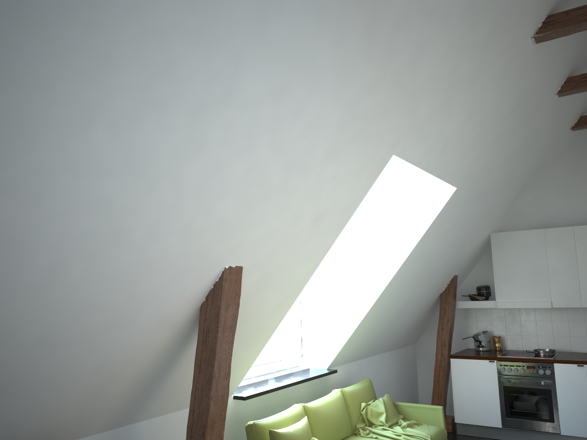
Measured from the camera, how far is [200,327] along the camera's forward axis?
281 cm

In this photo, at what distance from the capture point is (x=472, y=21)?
3001 millimetres

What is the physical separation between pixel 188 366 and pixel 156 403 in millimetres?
297

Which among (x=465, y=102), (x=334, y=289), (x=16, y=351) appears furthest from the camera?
(x=334, y=289)

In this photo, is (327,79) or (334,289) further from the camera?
(334,289)

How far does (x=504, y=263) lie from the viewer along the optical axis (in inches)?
240

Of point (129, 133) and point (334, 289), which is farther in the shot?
point (334, 289)

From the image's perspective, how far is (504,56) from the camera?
3.58m

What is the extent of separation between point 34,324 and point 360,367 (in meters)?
4.16

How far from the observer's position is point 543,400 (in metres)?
5.48

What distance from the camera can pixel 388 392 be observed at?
20.3 ft

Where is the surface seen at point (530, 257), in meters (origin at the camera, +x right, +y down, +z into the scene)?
(2.78, 0.44, 5.95)

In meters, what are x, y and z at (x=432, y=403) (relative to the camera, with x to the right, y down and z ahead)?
(1.71, 2.26, 6.25)

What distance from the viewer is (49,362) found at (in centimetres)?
227

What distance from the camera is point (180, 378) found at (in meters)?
3.16

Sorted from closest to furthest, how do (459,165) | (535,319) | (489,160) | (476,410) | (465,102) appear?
(465,102) → (459,165) → (489,160) → (476,410) → (535,319)

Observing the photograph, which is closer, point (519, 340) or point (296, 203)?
point (296, 203)

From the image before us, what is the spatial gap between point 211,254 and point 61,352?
0.82 m

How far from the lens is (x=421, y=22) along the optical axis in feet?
8.71

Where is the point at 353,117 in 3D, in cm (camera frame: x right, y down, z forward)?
(33, -56, 275)

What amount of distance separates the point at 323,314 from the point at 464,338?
2603 millimetres

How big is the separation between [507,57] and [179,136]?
2.67 meters

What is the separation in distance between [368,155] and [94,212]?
1724mm
